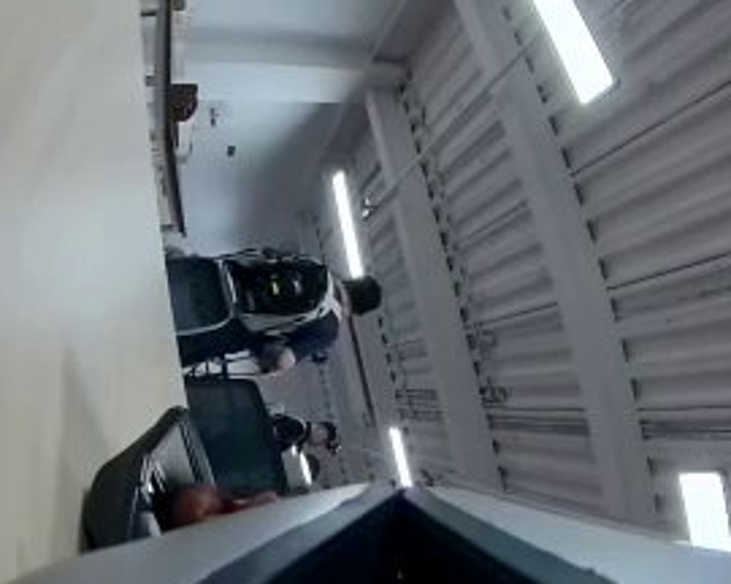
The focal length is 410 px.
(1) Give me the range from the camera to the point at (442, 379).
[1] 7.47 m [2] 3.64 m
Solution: [2]
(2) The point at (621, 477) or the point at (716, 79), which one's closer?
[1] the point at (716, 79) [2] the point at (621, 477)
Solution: [1]
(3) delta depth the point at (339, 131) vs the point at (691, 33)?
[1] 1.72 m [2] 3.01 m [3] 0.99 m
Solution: [2]
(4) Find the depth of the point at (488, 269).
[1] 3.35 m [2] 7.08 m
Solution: [1]
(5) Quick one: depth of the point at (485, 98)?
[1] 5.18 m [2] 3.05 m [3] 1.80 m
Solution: [2]
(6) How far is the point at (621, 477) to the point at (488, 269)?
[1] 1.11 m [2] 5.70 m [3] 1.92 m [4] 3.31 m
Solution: [3]
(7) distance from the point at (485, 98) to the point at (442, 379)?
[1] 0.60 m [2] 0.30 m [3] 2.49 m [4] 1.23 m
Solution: [3]
